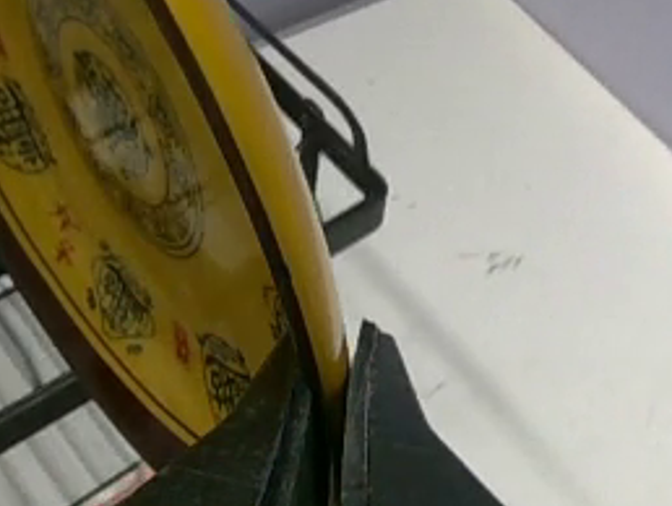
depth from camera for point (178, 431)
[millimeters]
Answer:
208 mm.
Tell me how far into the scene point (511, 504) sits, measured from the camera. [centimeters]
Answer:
57.9 cm.
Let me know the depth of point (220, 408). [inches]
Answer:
7.8 in.
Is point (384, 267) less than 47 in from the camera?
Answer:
Yes.
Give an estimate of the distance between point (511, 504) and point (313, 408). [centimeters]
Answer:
49.9 cm.
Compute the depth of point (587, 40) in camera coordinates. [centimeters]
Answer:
78.0 cm.
